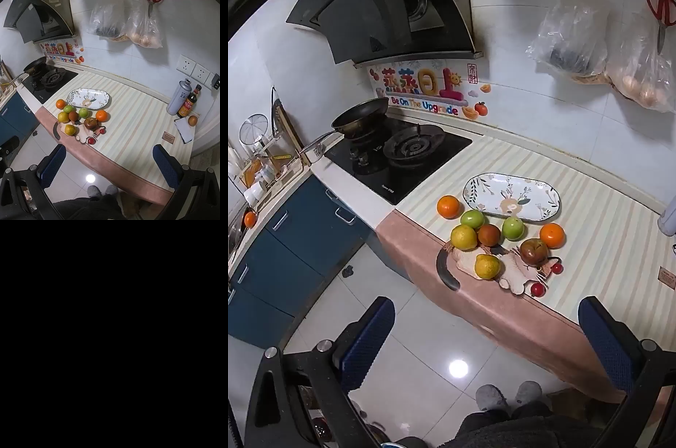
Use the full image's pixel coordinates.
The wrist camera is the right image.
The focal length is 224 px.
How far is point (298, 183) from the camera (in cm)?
83.6
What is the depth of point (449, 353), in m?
1.10
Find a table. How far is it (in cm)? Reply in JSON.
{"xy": [611, 218], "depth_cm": 60.2}
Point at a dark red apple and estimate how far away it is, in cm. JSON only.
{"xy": [533, 251], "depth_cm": 49.9}
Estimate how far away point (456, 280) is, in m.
0.52
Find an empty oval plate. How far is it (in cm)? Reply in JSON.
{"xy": [512, 196], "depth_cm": 65.2}
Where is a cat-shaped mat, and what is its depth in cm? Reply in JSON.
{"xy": [514, 276], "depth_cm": 51.9}
